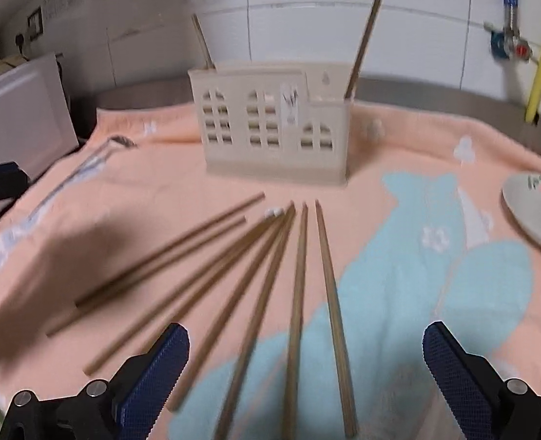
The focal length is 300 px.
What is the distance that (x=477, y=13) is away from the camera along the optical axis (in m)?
0.272

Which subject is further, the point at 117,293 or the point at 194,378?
the point at 117,293

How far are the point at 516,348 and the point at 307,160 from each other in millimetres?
294

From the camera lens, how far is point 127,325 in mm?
222

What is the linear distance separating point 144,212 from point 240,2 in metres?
0.352

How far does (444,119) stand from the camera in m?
0.364

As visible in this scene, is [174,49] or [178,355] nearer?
[178,355]

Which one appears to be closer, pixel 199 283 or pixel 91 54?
pixel 199 283

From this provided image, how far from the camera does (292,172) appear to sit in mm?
363

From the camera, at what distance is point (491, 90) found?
13.01 inches

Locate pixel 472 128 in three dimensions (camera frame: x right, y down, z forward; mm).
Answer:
(287, -141, 350)

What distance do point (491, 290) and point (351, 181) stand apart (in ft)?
0.707

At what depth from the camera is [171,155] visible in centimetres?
47.0

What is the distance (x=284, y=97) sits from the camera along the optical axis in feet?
1.003

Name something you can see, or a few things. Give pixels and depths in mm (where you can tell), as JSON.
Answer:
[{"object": "white appliance", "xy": [8, 116]}, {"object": "cream utensil holder", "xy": [273, 126], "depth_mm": 332}, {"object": "metal slotted spoon", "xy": [76, 174], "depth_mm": 446}]

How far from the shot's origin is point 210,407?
0.546 feet

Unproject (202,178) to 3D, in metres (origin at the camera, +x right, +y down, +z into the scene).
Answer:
(-0.093, -0.057, 0.399)

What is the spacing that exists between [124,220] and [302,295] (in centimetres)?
24.0
